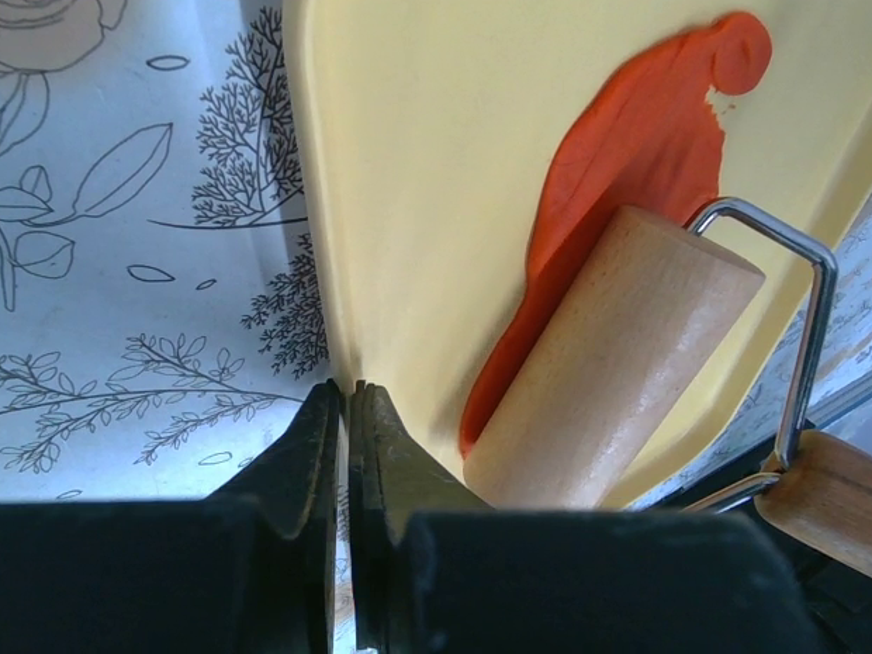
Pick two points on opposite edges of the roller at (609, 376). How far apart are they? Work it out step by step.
True span ≈ 4.0 cm
Edge pixels: (542, 335), (668, 412)
Apparent span = √((668 - 542)² + (412 - 335)²) = 148 px
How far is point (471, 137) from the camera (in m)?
0.128
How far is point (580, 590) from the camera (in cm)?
3.0
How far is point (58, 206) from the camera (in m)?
0.094
